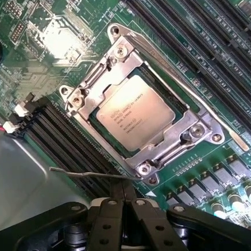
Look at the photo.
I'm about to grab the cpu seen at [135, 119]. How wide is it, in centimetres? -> Around 4.3 centimetres.
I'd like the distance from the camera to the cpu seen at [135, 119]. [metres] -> Around 0.152 metres.
